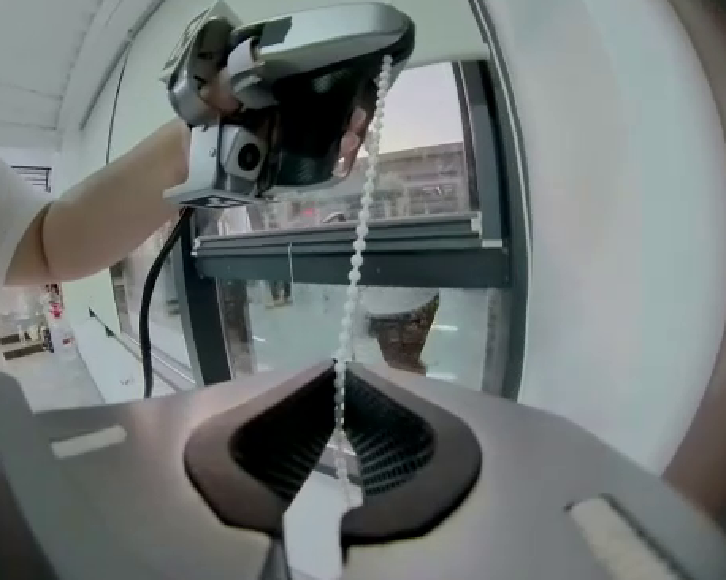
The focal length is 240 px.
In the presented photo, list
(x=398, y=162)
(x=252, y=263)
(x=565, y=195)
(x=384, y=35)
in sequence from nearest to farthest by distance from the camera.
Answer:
(x=384, y=35) < (x=565, y=195) < (x=398, y=162) < (x=252, y=263)

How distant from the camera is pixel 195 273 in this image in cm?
67.4

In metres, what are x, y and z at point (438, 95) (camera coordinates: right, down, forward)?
(0.145, -0.343, 0.336)

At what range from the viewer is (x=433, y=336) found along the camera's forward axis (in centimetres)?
52.2

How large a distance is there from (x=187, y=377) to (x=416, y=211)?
1.339 m

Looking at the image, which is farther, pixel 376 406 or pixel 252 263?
pixel 252 263

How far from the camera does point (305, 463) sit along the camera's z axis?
0.090m

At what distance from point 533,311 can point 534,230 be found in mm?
123

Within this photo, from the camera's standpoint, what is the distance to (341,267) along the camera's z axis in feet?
1.582

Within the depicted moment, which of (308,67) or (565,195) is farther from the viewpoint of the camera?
(565,195)

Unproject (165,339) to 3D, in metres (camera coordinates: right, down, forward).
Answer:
(-1.192, 0.355, 1.212)

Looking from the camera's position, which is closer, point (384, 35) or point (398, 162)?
point (384, 35)

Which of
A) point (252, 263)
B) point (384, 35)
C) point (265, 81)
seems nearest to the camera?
point (384, 35)

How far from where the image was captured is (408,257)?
1.405 feet

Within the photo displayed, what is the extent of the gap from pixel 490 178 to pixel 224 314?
0.872m

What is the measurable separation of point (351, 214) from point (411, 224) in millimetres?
126

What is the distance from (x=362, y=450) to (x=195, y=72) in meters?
0.223

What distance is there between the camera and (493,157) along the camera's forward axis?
0.320 metres

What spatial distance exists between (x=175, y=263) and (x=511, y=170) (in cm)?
90.9

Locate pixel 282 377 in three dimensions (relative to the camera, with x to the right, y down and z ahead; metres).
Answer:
(-0.031, 0.035, 0.091)

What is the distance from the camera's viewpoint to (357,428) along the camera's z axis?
0.101 meters

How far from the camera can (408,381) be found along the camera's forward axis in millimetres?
93

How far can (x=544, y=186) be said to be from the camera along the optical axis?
28.2 cm
